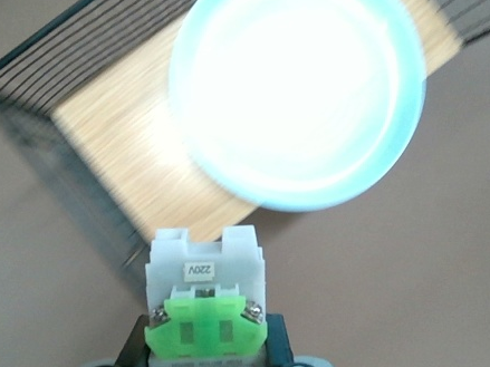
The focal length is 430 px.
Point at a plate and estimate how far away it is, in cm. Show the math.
Position in the image: (298, 73)
Opposite edges: (169, 80), (424, 80)
Apparent size = 424 - 169 = 255 px
Actual size: about 18.8 cm
Distance = focal length * actual size / apparent size = 430 * 18.8 / 255 = 31.7 cm
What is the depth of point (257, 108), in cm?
33.0
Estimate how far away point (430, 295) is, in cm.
50.7
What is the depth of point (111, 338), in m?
0.476
